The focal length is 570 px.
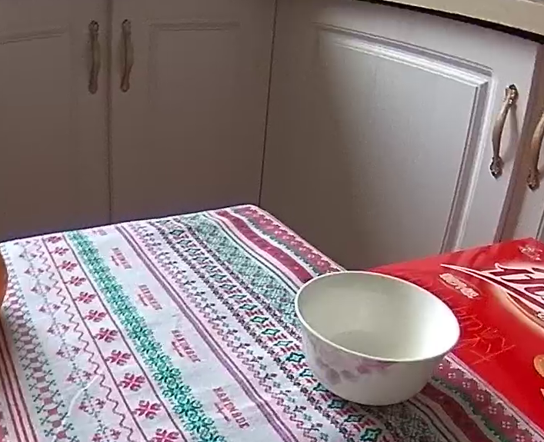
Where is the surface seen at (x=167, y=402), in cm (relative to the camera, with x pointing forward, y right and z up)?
(34.6, -6.6, -11.4)

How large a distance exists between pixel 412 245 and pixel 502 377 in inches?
23.64

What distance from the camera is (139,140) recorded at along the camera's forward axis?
1.16 m

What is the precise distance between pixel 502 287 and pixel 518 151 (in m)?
0.32

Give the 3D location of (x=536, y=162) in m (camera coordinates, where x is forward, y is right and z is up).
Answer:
(0.793, 0.394, 0.101)

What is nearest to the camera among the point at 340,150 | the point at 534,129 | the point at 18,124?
the point at 534,129

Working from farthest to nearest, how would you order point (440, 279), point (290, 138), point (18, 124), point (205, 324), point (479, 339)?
point (290, 138) > point (18, 124) > point (440, 279) > point (479, 339) > point (205, 324)

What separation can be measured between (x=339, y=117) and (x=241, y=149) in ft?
0.91

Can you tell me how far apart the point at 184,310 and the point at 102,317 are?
65mm

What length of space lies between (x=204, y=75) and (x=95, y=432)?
97.8 cm

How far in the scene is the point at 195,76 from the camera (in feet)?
3.86

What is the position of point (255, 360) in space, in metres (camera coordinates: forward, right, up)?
(0.397, -0.012, -0.098)

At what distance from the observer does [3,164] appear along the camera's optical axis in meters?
1.00

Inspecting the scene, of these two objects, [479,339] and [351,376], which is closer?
[351,376]

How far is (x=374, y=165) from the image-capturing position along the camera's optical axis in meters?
1.07

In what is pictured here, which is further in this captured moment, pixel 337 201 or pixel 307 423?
pixel 337 201

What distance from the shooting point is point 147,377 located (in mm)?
367

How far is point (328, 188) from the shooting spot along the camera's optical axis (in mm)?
1195

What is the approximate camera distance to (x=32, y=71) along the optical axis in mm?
973

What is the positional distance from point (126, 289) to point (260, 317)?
0.377 feet

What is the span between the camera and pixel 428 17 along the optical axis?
0.89m

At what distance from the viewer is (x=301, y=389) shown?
37.4 cm

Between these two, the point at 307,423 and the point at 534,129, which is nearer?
the point at 307,423
